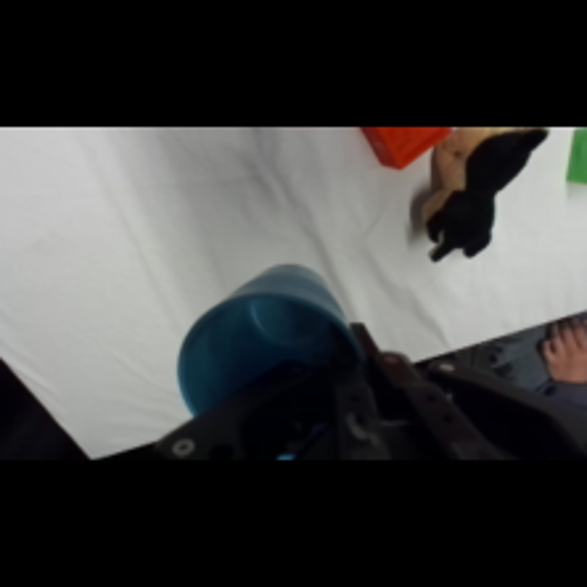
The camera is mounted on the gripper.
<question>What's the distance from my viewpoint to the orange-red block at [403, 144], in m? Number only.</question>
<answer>0.294</answer>
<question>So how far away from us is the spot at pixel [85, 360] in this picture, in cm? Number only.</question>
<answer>42.7</answer>
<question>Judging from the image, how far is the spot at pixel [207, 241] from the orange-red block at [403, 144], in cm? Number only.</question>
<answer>22.6</answer>
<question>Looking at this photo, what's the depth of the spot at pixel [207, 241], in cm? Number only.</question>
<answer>36.9</answer>
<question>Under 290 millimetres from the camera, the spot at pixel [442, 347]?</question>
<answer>no</answer>
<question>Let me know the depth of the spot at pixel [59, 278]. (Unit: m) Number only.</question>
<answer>0.375</answer>
